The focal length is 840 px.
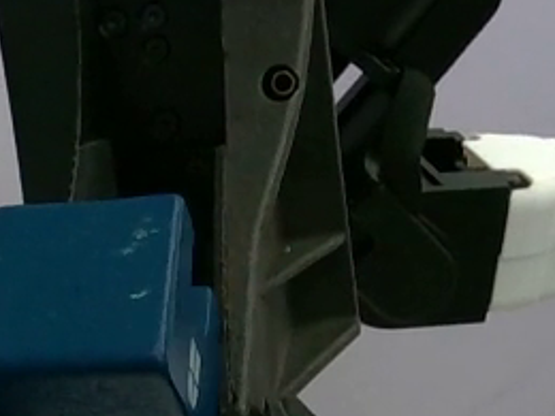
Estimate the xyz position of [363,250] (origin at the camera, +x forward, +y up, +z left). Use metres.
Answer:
(0.310, -0.016, -0.031)

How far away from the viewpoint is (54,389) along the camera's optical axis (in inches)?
4.35

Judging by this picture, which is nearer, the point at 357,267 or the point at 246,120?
the point at 246,120

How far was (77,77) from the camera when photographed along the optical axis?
8.13 inches

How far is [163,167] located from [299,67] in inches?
1.87

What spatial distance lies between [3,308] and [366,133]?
8.04 inches

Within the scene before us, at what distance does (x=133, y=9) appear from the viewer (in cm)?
21.4

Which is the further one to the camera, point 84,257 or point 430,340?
point 430,340

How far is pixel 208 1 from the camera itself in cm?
21.2

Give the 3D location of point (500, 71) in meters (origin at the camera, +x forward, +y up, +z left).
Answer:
(0.699, 0.105, -0.174)

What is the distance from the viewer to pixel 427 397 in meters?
0.760

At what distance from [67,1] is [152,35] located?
2.3 centimetres

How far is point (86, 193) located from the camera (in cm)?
20.0

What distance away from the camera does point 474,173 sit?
0.324 m

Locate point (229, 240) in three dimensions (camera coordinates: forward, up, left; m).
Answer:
(0.176, -0.007, 0.010)

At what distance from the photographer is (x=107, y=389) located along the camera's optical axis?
11.1cm

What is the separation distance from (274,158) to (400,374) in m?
0.607

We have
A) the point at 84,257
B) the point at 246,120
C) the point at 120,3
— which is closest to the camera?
the point at 84,257

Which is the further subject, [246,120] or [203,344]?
[246,120]

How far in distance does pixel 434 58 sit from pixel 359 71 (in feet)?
0.089

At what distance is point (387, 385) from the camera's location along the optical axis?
30.05 inches

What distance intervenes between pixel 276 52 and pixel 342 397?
61.8 cm

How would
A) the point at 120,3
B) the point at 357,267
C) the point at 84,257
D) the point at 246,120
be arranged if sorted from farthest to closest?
the point at 357,267 → the point at 120,3 → the point at 246,120 → the point at 84,257
